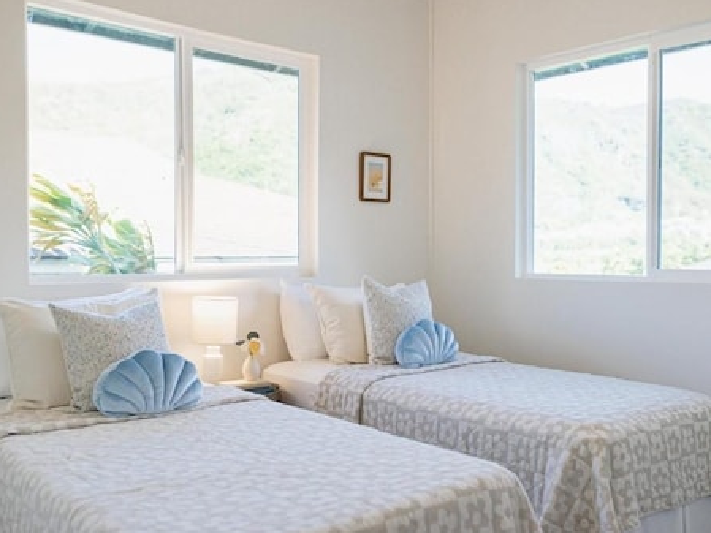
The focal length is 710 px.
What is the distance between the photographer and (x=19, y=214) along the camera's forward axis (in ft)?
9.82

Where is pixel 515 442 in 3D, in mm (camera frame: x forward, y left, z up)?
(2474, -567, -623)

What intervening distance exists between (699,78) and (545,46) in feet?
2.89

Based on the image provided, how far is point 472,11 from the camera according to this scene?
4.33 meters

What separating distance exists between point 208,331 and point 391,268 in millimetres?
1430

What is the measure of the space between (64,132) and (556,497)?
8.48 feet

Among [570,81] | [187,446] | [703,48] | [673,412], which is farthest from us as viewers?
[570,81]

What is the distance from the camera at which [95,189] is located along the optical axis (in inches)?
131

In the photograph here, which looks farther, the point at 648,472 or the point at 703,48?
the point at 703,48

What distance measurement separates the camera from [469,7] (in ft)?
14.3

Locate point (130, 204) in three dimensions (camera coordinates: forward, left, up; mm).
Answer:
(3452, 1087, 298)

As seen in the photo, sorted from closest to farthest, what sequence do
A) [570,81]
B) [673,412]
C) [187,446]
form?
[187,446] → [673,412] → [570,81]

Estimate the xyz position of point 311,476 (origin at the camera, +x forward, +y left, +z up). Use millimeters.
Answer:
(1847, 116, -554)

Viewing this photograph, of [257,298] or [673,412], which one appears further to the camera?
[257,298]

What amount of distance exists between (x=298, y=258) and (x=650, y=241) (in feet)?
6.26

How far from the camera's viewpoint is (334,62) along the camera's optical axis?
412cm

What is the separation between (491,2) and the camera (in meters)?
4.21

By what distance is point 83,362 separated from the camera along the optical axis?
2.52 metres

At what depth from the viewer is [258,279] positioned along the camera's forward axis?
3.81 m

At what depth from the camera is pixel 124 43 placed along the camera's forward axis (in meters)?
3.44

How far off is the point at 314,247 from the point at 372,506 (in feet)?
8.35

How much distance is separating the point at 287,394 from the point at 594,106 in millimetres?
2288
